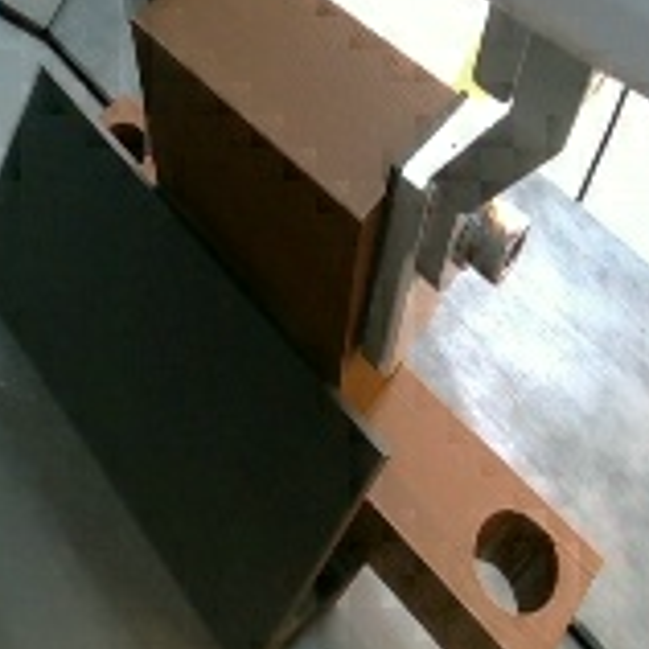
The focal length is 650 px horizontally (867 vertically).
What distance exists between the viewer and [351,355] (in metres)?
0.136

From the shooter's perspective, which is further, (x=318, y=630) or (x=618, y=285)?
(x=618, y=285)

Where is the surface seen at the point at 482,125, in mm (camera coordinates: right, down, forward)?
(23, -22, 100)

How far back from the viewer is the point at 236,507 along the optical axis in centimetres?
13.7

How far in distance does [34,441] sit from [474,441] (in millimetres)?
106

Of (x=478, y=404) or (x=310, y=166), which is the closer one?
(x=310, y=166)

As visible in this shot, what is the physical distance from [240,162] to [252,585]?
2.60 inches

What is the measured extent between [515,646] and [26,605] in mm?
102

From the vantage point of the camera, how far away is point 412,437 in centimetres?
16.4

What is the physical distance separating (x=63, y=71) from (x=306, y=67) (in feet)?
1.292

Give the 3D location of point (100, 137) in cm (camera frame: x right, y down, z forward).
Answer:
(-5.5, -3.5, 15.5)

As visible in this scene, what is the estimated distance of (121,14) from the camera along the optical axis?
0.493 m

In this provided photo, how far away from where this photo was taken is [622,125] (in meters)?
0.549

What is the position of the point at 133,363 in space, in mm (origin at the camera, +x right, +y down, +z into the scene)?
(-45, 7, 148)

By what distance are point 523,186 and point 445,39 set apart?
251 mm

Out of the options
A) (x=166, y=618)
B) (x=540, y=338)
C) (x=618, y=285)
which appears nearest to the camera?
(x=166, y=618)

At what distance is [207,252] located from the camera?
14.2 cm

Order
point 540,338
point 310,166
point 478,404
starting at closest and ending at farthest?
point 310,166, point 478,404, point 540,338

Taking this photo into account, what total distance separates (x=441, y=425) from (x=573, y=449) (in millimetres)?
228

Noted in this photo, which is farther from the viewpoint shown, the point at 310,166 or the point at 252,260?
the point at 252,260

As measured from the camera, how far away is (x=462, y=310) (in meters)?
0.401

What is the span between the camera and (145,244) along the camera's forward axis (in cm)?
14.8

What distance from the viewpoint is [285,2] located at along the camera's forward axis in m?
0.127
